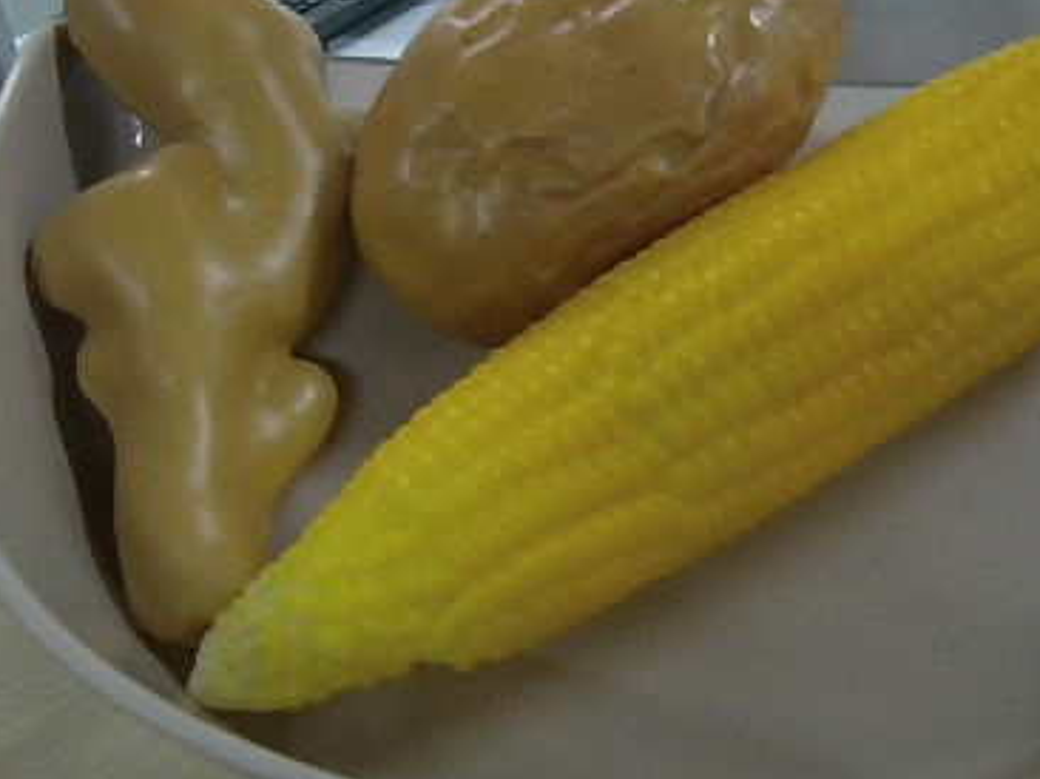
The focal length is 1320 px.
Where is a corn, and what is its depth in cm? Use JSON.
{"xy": [814, 317], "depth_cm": 17.8}
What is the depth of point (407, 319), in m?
0.20
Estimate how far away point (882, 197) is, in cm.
18.4
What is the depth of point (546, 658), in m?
0.18
